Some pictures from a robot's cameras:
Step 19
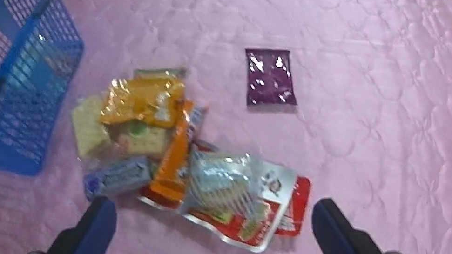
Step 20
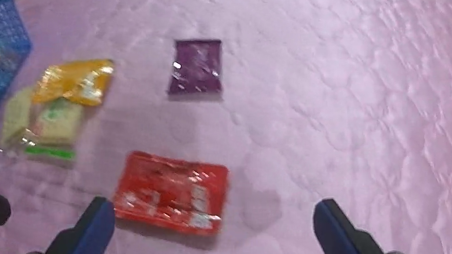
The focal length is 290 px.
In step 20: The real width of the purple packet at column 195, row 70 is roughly 0.054m.
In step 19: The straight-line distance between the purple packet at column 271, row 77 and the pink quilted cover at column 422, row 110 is 0.190m.
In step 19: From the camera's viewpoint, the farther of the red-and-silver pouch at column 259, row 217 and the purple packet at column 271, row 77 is the purple packet.
